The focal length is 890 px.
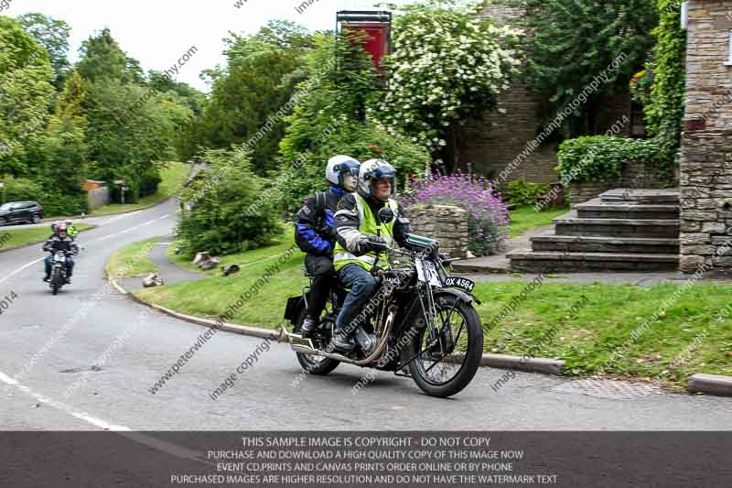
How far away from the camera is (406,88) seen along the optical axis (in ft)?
102

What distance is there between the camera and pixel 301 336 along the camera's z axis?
9.11 m

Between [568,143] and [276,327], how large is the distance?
13.0 meters

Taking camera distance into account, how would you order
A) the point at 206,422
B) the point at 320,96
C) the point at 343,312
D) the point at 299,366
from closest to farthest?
the point at 206,422 < the point at 343,312 < the point at 299,366 < the point at 320,96

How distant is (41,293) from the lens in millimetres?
24297

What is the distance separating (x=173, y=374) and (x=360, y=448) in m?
4.09

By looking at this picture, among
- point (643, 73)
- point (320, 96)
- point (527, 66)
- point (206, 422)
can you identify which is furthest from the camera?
point (527, 66)

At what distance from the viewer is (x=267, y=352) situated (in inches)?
440

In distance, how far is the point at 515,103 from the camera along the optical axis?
3331 cm

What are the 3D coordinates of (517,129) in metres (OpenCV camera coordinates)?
(5.68, -4.29, 33.44)

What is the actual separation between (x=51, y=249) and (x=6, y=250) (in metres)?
21.4

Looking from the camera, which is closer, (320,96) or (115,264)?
(320,96)

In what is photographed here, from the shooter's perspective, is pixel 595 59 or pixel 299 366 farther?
pixel 595 59

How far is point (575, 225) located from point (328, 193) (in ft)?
27.3

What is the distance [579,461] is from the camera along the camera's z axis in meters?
5.57

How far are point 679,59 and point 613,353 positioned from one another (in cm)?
1620

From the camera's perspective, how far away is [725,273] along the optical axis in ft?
43.1

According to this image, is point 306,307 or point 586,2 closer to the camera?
point 306,307

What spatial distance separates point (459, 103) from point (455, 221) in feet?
48.1

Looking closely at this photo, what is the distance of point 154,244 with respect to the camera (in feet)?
135

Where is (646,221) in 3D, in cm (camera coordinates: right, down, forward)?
(495, -40, 1574)

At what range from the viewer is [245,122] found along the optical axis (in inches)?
2216

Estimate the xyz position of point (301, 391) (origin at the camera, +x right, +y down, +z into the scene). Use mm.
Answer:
(-602, 1374, 8312)
